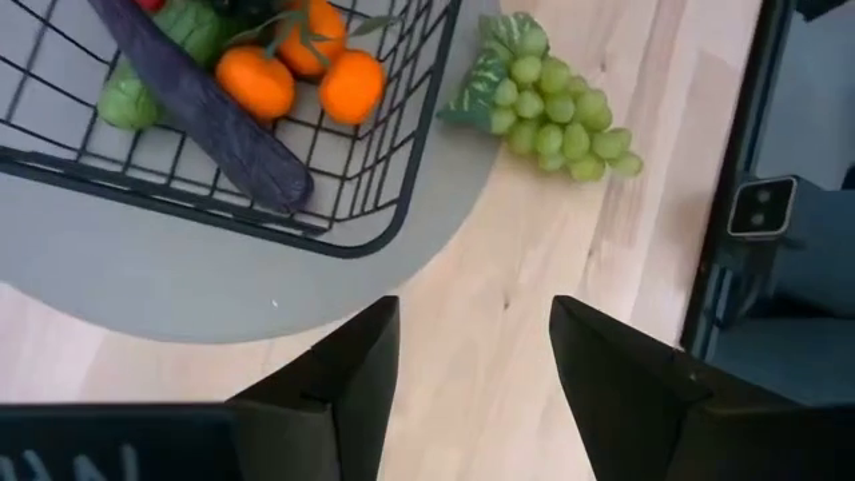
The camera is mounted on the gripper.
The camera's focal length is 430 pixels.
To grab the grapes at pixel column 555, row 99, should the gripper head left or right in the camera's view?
right
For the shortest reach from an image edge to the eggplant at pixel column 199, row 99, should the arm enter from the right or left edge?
left
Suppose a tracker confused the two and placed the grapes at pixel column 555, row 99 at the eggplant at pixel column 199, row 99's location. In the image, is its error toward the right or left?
left
